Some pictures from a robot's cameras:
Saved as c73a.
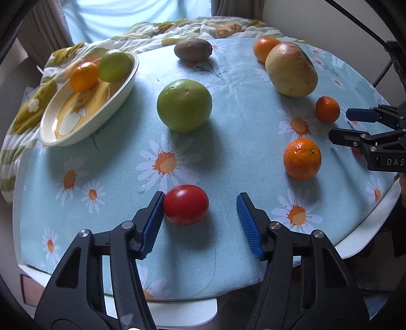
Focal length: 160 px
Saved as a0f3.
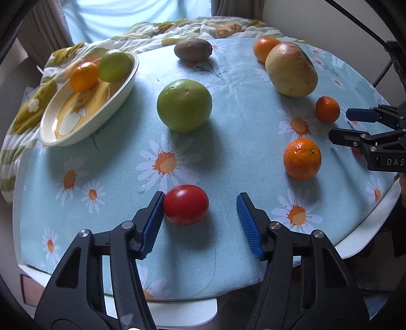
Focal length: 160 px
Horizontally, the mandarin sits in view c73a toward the right.
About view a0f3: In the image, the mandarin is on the right.
